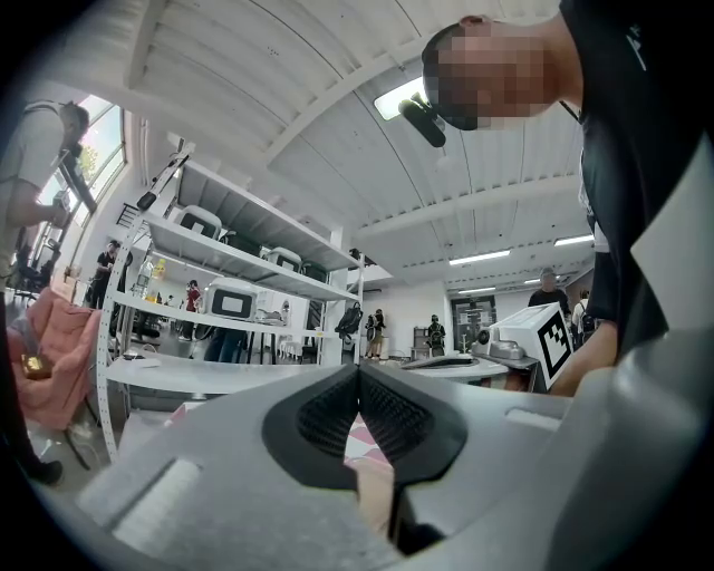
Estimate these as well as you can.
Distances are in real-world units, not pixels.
**What's the length of the vector from point 369,220 to point 333,270? Tell me briefly.**
Approximately 0.85 metres.

**Please verify whether the lens is less than 1 metre from point 369,220. Yes or no?**
No

**Where along the depth axis is point 434,170, counting from the camera? Answer in a sentence.**
It's 1.28 metres away.

**How do point 235,282 and point 383,195 compare, which is closer to the camera? Answer in a sentence.**
Pretty sure it's point 235,282.

**Distance from camera to point 315,242: does it exceed 2 metres? Yes or no?**
No

**camera to point 401,255 distance pls
Tell me briefly.**
2.75 metres, roughly.

**I want to know how far point 333,270 is from the camera. Tell me briefly.**
About 1.75 metres.

**how far point 434,170 from point 315,242
Tell me briefly.**
Somewhere around 1.25 metres.

